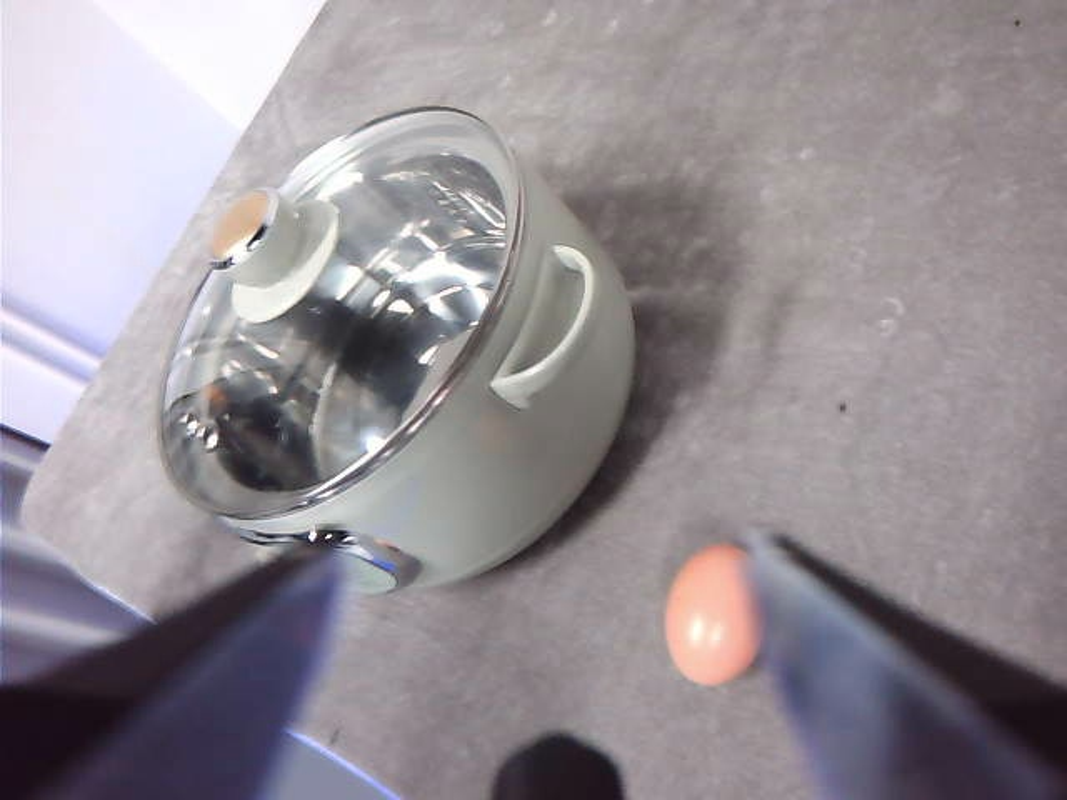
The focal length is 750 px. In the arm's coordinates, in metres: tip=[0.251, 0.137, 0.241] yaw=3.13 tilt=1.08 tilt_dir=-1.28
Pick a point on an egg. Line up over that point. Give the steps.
Egg: pixel (716, 612)
Where the gripper would land: (820, 766)
Offset right in the picture ≈ -0.024 m
Offset up in the picture ≈ 0.054 m
Picture right, in the arm's axes = (cos(yaw), sin(yaw)) = (cos(3.13), sin(3.13)) = (-1.000, 0.012)
Picture up, in the arm's axes = (-sin(yaw), cos(yaw)) = (-0.012, -1.000)
Move = offset right * picture right + offset up * picture up = -0.024 * (-1.000, 0.012) + 0.054 * (-0.012, -1.000) = (0.023, -0.054) m
Goal = tip + move = (0.251, 0.137) + (0.023, -0.054) = (0.274, 0.083) m
Length of the move = sqrt(0.023^2 + (-0.054)^2) = 0.059 m
Lined up before moving (within 0.02 m)? 0.059 >= 0.02, so no
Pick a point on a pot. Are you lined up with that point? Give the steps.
Pot: pixel (551, 400)
Where the gripper would land: (820, 766)
Offset right in the picture ≈ -0.073 m
Offset up in the picture ≈ 0.143 m
Picture right, in the arm's axes = (cos(yaw), sin(yaw)) = (cos(3.13), sin(3.13)) = (-1.000, 0.012)
Picture up, in the arm's axes = (-sin(yaw), cos(yaw)) = (-0.012, -1.000)
Move = offset right * picture right + offset up * picture up = -0.073 * (-1.000, 0.012) + 0.143 * (-0.012, -1.000) = (0.071, -0.144) m
Goal = tip + move = (0.251, 0.137) + (0.071, -0.144) = (0.322, -0.007) m
Length of the move = sqrt(0.071^2 + (-0.144)^2) = 0.161 m
Lined up (within 0.02 m)? 0.161 >= 0.02, so no
